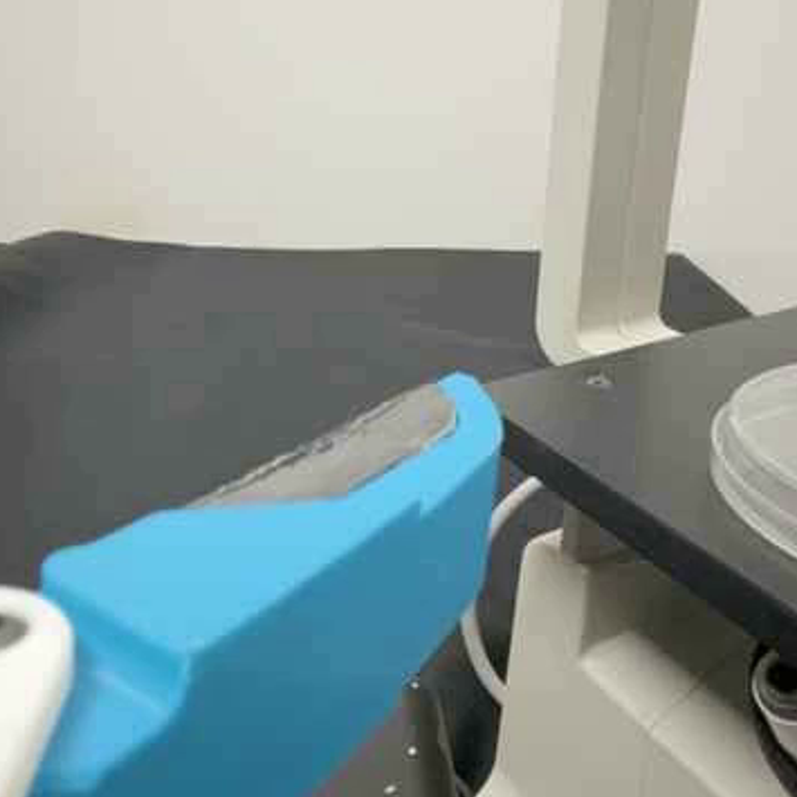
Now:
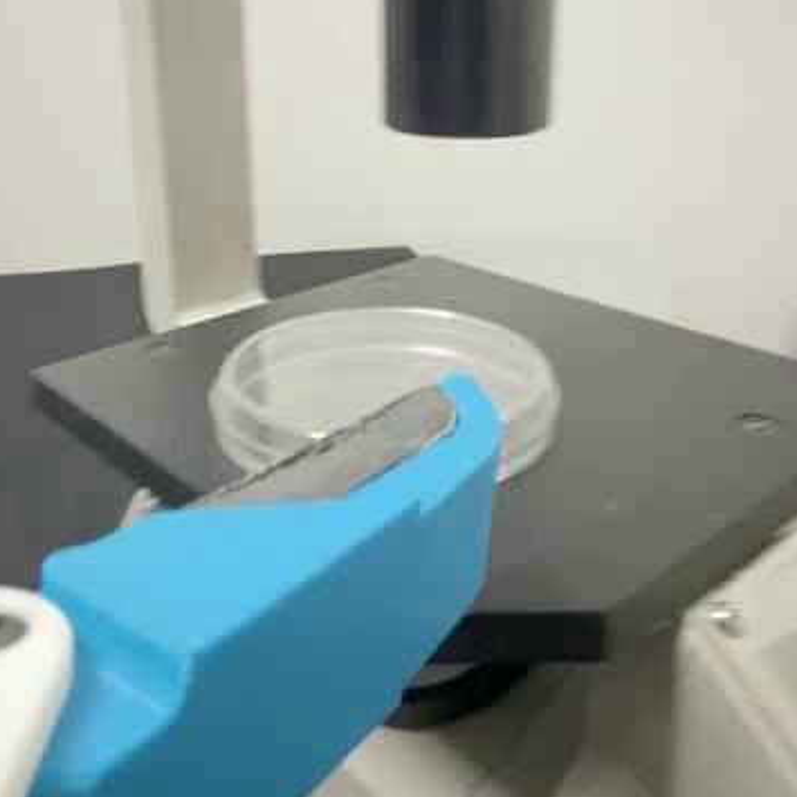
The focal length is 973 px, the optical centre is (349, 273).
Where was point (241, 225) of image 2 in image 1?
[655, 247]
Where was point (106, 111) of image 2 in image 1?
[391, 94]
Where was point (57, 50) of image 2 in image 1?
[351, 30]
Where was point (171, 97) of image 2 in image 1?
[609, 103]
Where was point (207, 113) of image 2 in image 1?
[640, 122]
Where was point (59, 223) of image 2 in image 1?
[332, 203]
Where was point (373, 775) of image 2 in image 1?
out of view
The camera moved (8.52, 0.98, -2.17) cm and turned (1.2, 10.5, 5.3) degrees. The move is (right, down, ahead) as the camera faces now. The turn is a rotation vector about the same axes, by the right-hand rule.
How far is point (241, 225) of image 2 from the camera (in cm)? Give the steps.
In image 1: (655, 247)
Lens distortion: small
Corrected for the turn = (655, 247) rotated by (-1.2, -10.5, -5.3) degrees = (465, 249)
Disparity in x = 465 − 241 = 224 px
Pixels from centre = 465 − 349 = 116 px
Depth = (focal length × move right − pixels from centre × move ahead) ÷ disparity = (973 × 8.52 − 116 × (-2.17)) ÷ 224 = (8289.96 − (-251.72)) ÷ 224 = 8541.68 ÷ 224 = 38.1 cm
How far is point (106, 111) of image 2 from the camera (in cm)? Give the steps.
In image 1: (391, 94)
Lens distortion: small
Corrected for the turn = (391, 94) rotated by (-1.2, -10.5, -5.3) degrees = (196, 118)
Disparity in x = 196 − 106 = 90 px
Pixels from centre = 196 − 349 = -153 px
Depth = (focal length × move right − pixels from centre × move ahead) ÷ disparity = (973 × 8.52 − (-153) × (-2.17)) ÷ 90 = (8289.96 − 332.01) ÷ 90 = 7957.95 ÷ 90 = 88.4 cm
